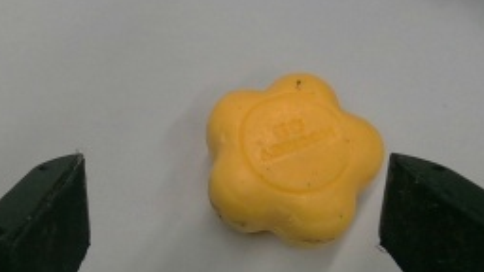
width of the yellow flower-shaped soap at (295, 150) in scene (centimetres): 5.6
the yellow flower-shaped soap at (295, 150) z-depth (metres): 0.139
